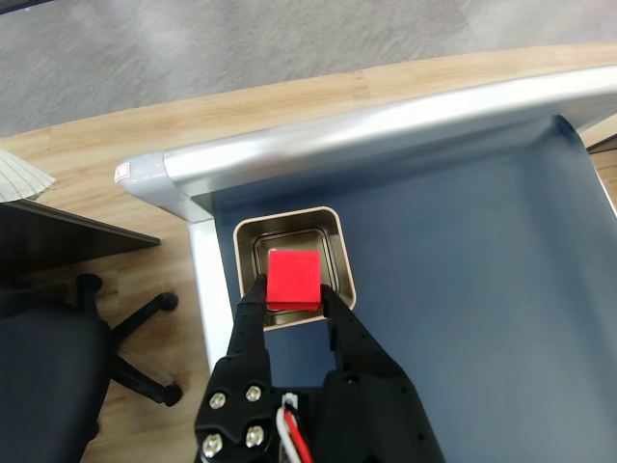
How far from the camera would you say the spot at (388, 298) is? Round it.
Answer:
Around 0.25 meters
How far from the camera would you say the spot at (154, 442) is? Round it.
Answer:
Around 0.92 meters
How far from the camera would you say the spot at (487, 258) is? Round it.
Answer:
Around 0.26 meters
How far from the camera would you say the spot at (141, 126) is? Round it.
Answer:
Around 1.22 meters
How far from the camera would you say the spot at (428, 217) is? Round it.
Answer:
Around 0.27 meters
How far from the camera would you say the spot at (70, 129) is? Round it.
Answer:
Around 1.21 meters
